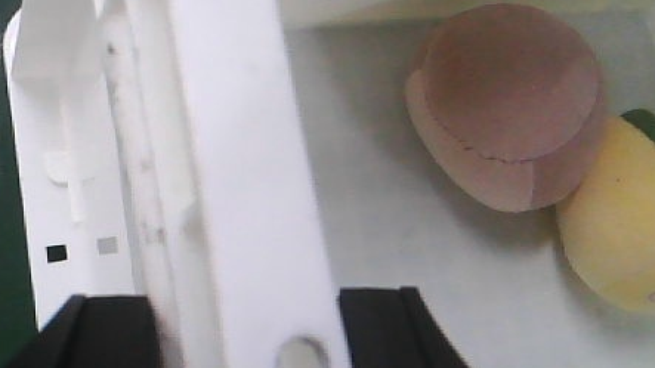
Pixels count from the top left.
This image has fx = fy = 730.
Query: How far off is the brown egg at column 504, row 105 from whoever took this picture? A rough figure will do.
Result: 29 centimeters
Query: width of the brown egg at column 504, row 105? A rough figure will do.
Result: 8 centimeters
